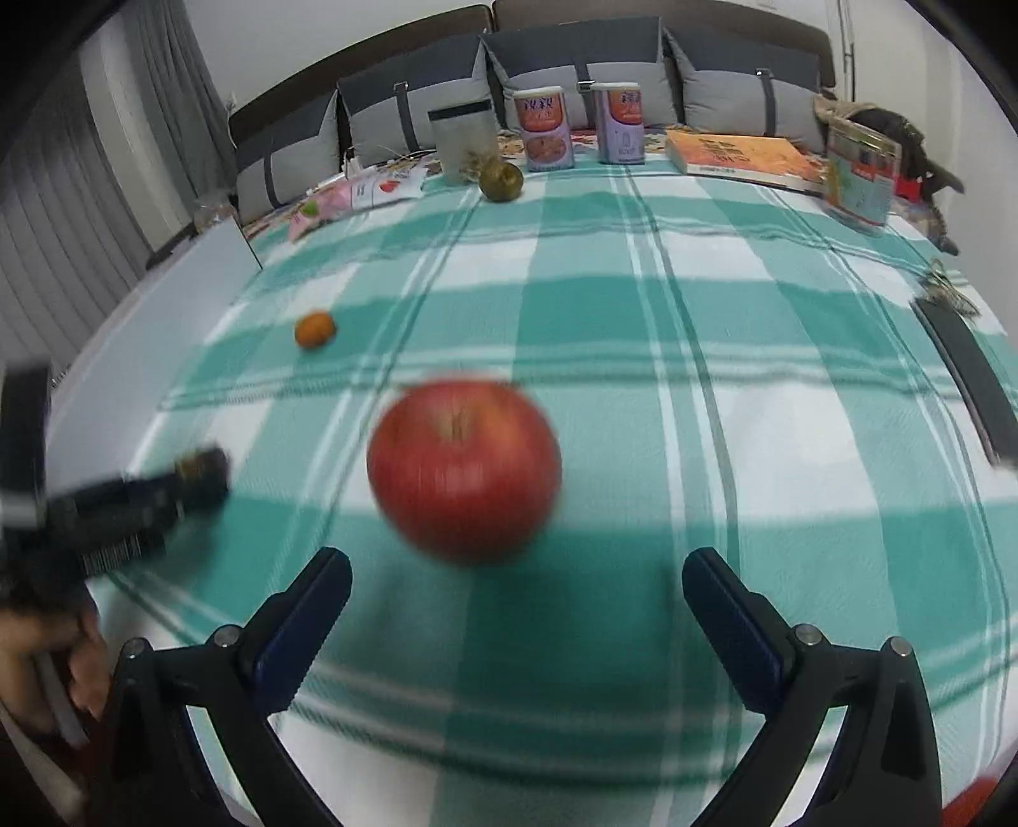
[INFO] the dark strap at (404, 113) z-depth (cm): 91.6
[INFO] farther one between the red round fruit at (464, 463) and the brownish fruit at (316, 328): brownish fruit
[INFO] the red round fruit at (464, 463) est. width (cm): 6.2
